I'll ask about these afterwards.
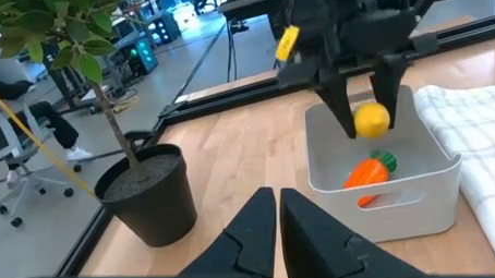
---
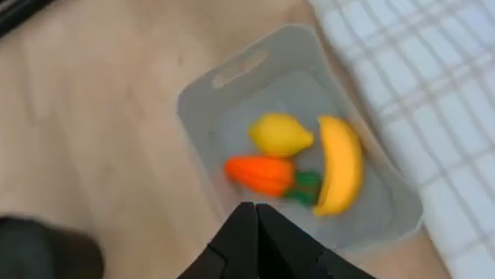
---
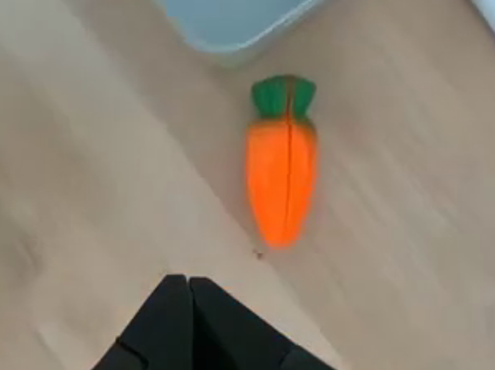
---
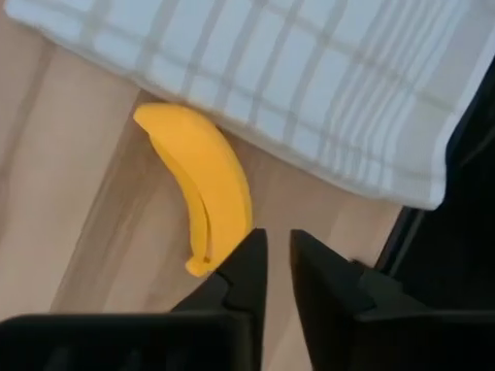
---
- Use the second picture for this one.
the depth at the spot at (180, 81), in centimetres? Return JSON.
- {"result_cm": 41.1}
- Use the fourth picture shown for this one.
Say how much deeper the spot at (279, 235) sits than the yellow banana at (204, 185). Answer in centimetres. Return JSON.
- {"result_cm": 3.0}
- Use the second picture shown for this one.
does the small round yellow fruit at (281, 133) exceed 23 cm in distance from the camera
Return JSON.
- {"result": true}
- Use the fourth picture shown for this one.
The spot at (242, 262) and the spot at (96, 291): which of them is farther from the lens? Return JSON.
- {"result": "spot at (96, 291)"}
